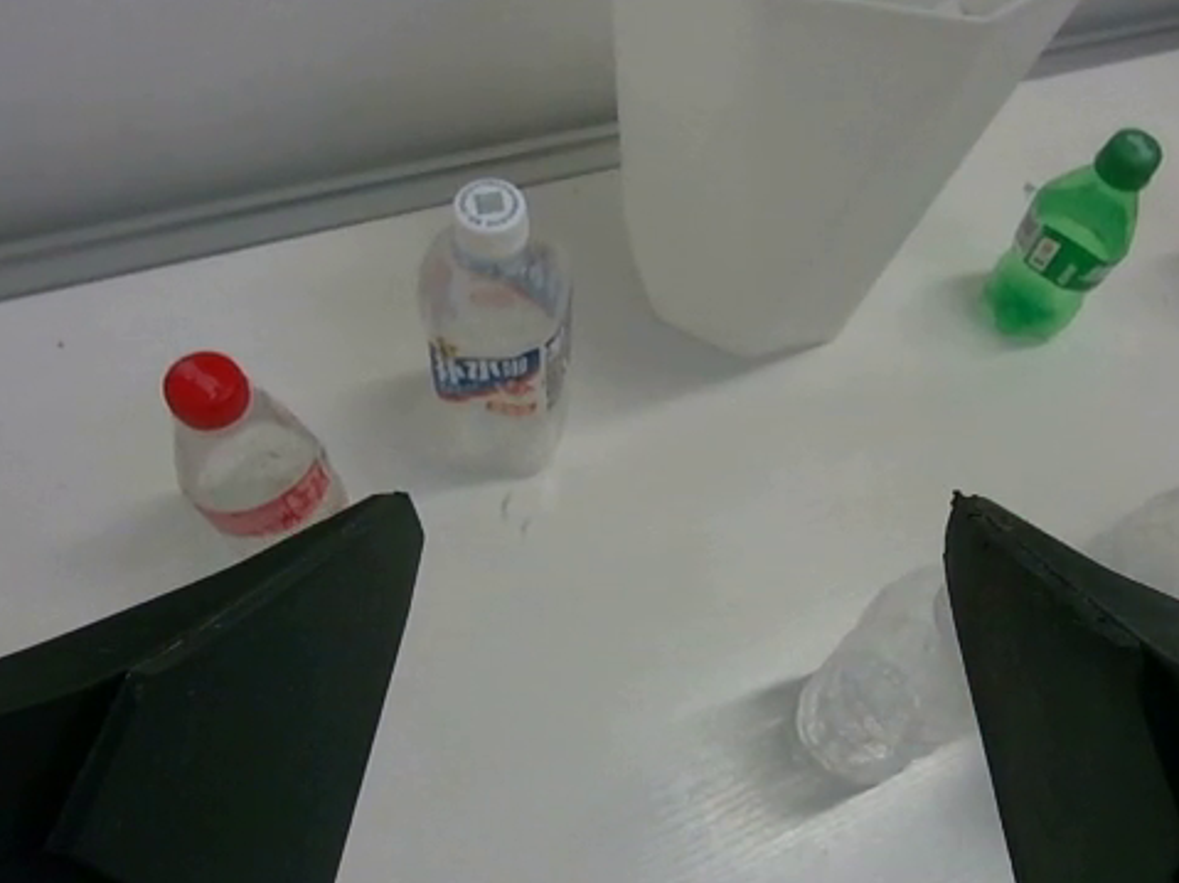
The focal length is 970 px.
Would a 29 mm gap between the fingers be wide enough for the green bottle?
no
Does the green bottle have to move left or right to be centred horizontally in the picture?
left
